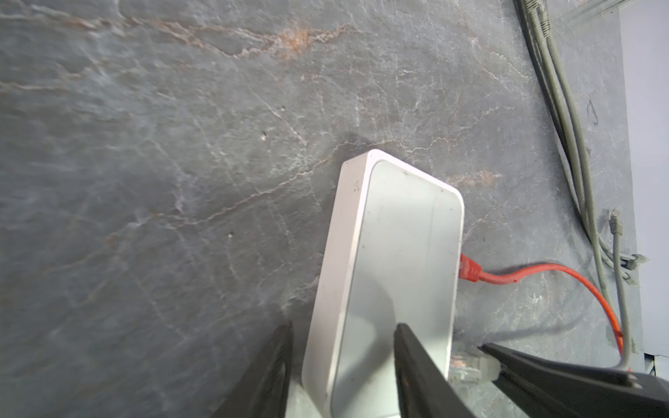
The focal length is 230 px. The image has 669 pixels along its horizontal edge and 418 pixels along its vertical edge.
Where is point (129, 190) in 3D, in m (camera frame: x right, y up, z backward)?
(-0.068, 0.005, -0.076)

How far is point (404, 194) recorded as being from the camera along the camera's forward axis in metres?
0.108

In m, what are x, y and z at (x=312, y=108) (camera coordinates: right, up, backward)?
(-0.012, 0.043, -0.111)

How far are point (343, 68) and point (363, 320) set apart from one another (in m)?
0.112

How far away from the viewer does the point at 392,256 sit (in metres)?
0.103

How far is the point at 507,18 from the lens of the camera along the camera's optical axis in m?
0.217

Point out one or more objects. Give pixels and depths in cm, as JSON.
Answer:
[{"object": "white switch", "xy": [398, 253], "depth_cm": 10.5}]

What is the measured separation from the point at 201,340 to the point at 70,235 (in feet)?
0.163

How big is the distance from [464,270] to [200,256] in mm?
137

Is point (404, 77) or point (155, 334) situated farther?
point (404, 77)

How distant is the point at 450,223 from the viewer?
0.407ft

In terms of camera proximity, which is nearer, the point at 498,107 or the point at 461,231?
the point at 461,231

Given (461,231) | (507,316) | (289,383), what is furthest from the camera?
(507,316)

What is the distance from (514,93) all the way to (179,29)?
0.258 metres

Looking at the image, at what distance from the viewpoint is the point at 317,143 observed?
111 mm

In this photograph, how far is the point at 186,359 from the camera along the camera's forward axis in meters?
0.082

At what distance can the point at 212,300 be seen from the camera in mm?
86

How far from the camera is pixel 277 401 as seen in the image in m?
0.079
